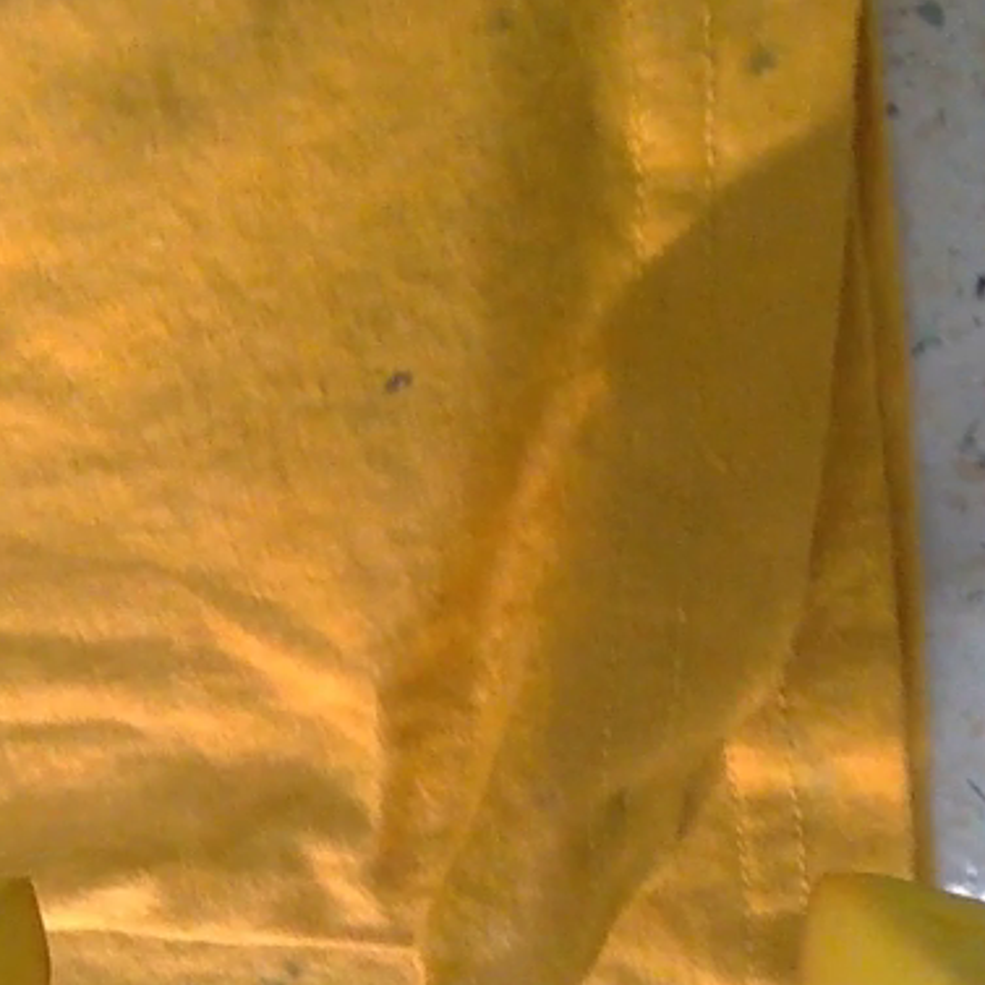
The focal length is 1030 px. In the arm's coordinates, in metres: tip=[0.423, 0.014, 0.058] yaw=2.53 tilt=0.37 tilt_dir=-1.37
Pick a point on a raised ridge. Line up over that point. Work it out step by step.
Raised ridge: pixel (612, 696)
Where the gripper would land: (495, 773)
Offset right in the image: about 0.013 m
Offset up in the image: about 0.011 m
Image right, in the arm's axes = (cos(yaw), sin(yaw)) = (cos(2.53), sin(2.53)) = (-0.819, 0.574)
Image up, in the arm's axes = (-sin(yaw), cos(yaw)) = (-0.574, -0.819)
Move = offset right * image right + offset up * image up = 0.013 * (-0.819, 0.574) + 0.011 * (-0.574, -0.819) = (-0.017, -0.002) m
Goal = tip + move = (0.423, 0.014) + (-0.017, -0.002) = (0.406, 0.012) m
Length of the move = sqrt((-0.017)^2 + (-0.002)^2) = 0.017 m
Lined up already (within 0.02 m)? 0.017 < 0.02, so yes
